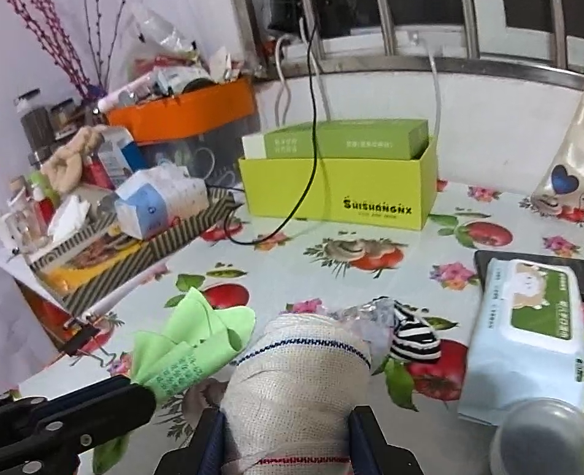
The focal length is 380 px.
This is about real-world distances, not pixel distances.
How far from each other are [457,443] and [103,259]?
0.564 meters

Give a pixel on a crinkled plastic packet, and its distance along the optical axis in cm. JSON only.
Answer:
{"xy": [365, 311], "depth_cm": 29.9}

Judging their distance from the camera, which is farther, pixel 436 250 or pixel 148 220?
pixel 148 220

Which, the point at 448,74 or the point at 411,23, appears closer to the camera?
the point at 448,74

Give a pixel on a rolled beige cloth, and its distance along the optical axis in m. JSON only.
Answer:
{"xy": [294, 394], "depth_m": 0.108}

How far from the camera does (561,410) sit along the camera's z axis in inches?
6.12

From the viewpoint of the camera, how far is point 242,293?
16.24 inches

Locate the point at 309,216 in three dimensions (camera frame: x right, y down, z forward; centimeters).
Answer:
(2.5, -3.0, 55.1)

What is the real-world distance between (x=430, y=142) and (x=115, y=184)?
642 mm

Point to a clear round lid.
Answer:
[546,452]

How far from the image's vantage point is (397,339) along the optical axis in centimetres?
28.1

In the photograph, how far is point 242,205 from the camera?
2.116 feet

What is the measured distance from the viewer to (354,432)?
0.099 meters

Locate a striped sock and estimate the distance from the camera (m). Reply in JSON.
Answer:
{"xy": [414, 335], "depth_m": 0.283}

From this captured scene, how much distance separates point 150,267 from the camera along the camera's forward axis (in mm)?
521

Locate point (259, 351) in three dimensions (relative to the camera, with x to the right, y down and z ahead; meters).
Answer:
(-0.011, 0.038, 0.123)

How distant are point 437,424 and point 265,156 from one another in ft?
1.369

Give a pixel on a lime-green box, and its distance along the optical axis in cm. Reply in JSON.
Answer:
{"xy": [340, 191], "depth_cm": 50.7}

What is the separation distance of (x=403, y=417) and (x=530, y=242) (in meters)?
0.319

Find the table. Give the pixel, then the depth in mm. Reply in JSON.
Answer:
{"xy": [530, 247], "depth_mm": 413}

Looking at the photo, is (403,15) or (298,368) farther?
(403,15)

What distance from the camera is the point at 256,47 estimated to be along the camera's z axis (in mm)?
693

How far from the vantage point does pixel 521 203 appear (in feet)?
1.709
